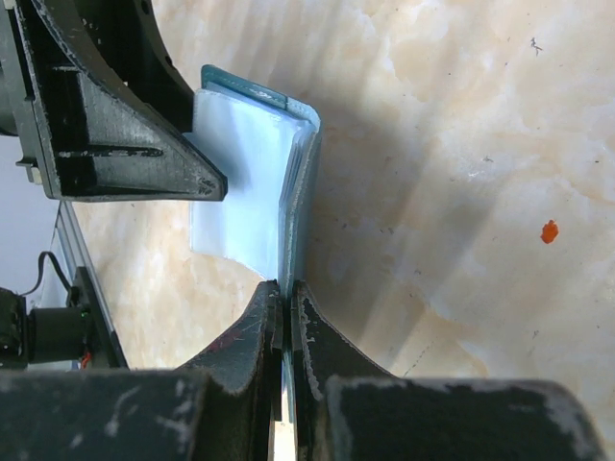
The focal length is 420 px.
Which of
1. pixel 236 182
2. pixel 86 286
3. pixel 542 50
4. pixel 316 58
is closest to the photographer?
pixel 542 50

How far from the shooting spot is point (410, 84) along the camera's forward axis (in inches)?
7.12

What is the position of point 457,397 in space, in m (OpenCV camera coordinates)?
(0.012, 0.013, 0.033)

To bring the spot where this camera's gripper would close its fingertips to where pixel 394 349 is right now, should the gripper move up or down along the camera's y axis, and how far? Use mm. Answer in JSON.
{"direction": "down", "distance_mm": 29}

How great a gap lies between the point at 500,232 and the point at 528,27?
72mm

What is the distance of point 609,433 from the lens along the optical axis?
4.72 inches

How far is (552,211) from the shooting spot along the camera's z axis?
136 mm

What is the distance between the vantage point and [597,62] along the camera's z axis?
0.129 m

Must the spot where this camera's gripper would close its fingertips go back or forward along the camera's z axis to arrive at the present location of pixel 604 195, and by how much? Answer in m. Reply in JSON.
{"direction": "back", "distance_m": 0.023}

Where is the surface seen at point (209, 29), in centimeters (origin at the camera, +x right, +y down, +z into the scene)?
(-7.8, -16.1, 32.9)

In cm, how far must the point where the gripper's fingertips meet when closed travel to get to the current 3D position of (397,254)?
5.6

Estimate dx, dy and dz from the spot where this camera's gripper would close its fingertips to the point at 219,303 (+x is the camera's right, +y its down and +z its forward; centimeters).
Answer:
(-5.4, 2.9, 13.9)

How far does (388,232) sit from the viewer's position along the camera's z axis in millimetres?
184

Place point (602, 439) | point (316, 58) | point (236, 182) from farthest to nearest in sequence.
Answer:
point (316, 58) → point (236, 182) → point (602, 439)

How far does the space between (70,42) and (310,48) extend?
0.121 meters

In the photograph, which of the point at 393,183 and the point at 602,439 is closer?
the point at 602,439

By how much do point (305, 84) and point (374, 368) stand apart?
0.192 m

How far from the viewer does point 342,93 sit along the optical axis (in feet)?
0.694

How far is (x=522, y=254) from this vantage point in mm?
141

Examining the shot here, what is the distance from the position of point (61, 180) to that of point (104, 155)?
0.024 metres

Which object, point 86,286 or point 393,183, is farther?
point 86,286

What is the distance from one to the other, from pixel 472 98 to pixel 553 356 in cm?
9.6

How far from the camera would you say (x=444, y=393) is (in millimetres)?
33

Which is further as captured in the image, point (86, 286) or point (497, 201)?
point (86, 286)

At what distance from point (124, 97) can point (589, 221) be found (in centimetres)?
19.3

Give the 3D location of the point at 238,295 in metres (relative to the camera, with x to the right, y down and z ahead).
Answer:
(-0.045, 0.042, 0.270)

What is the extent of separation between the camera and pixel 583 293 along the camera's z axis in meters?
0.127
